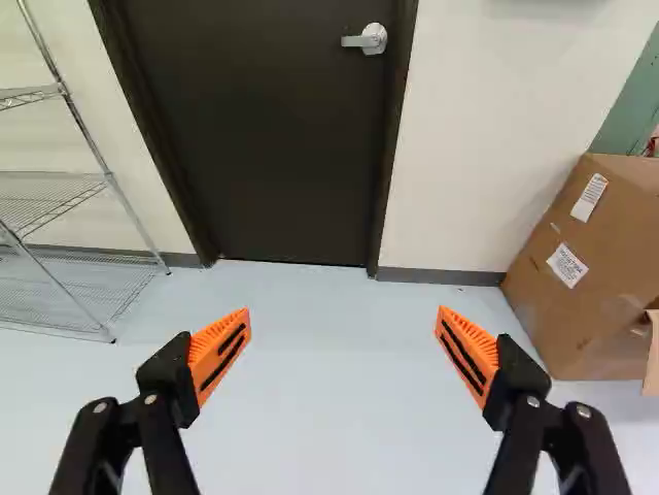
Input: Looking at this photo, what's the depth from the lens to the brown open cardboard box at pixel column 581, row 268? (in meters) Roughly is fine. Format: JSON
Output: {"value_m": 0.82}
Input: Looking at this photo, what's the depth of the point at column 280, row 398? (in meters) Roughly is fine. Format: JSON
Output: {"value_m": 0.86}
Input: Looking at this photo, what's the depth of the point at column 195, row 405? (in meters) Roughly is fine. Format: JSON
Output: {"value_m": 0.12}
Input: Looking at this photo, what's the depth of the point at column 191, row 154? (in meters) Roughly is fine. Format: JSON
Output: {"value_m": 1.06}
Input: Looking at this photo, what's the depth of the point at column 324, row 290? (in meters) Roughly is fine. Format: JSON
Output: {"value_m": 1.25}
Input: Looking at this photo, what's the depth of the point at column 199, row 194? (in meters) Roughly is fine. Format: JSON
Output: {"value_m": 1.19}
